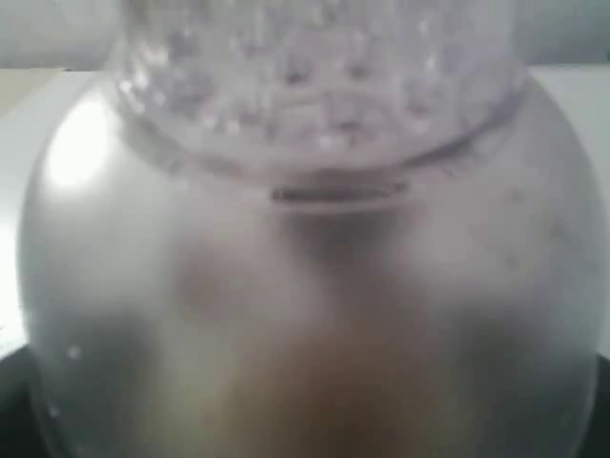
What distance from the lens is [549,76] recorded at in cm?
47.7

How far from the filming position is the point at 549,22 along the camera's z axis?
49.0cm

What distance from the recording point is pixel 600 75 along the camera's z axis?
45.2 cm

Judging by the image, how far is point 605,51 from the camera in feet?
1.584

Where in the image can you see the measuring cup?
(315, 285)

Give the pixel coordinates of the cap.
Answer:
(324,85)

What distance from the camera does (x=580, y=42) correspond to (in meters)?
0.489
